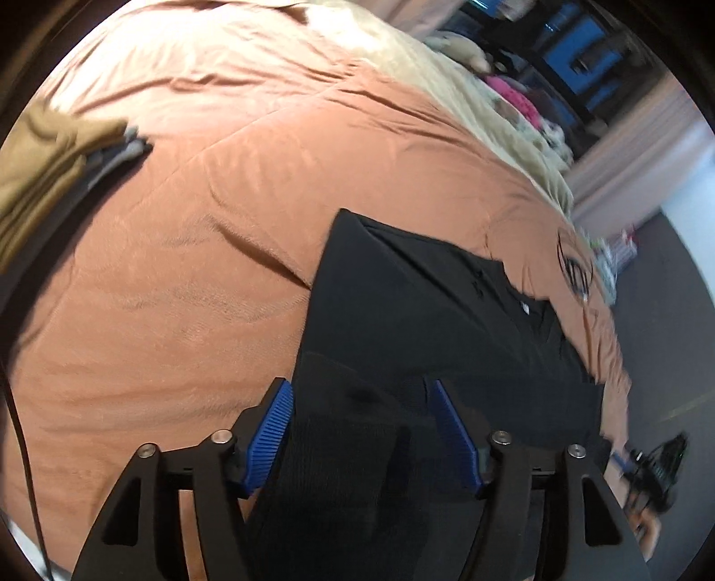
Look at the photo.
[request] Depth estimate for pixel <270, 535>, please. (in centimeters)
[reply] 11.2
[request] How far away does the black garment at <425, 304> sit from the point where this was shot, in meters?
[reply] 0.260
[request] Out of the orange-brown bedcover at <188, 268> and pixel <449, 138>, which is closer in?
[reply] orange-brown bedcover at <188, 268>
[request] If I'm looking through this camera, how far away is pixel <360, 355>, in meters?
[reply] 0.202
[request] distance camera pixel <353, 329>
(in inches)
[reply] 8.3
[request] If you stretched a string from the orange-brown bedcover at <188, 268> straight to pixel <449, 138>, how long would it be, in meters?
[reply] 0.602
